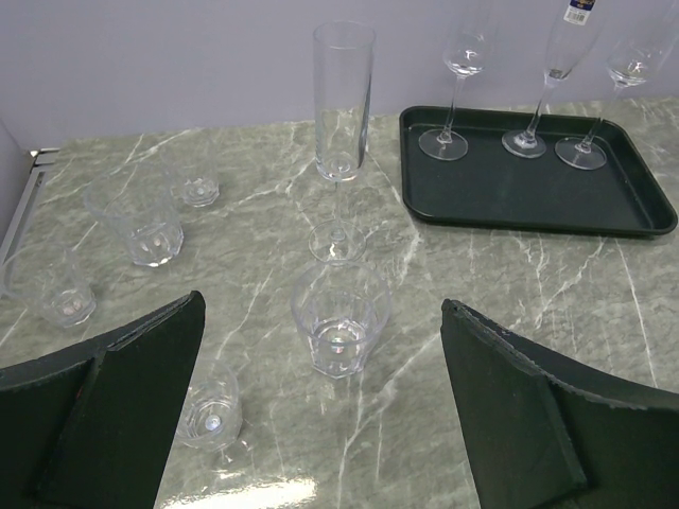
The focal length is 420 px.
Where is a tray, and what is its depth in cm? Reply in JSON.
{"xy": [530, 204], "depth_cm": 55.0}
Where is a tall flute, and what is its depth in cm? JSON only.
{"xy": [342, 101], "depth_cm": 33.9}
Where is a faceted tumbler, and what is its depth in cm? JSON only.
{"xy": [340, 318], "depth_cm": 43.4}
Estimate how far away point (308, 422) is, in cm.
37.2
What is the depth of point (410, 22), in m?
0.569
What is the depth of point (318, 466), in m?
0.350
